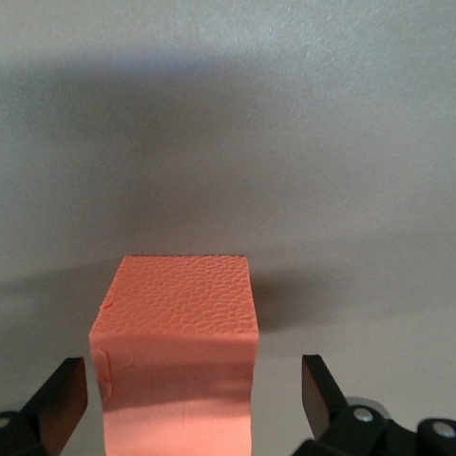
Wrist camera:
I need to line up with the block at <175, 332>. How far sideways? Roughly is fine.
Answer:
5 mm to the left
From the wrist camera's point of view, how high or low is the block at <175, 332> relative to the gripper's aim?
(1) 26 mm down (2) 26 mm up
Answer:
(2)
